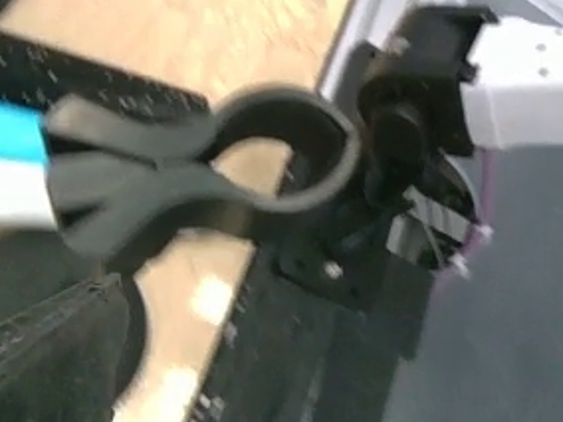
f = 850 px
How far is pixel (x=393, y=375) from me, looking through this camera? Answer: Roughly 54.4 cm.
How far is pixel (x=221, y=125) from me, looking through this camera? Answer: Roughly 27.6 cm.
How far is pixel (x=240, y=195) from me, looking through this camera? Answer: Roughly 26.7 cm.
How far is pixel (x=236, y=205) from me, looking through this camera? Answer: Roughly 26.9 cm.
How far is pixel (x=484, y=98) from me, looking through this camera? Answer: Roughly 44.3 cm.
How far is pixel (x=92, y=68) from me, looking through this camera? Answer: Roughly 50.2 cm.
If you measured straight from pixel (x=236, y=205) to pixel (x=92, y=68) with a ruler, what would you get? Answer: Roughly 26.3 cm.
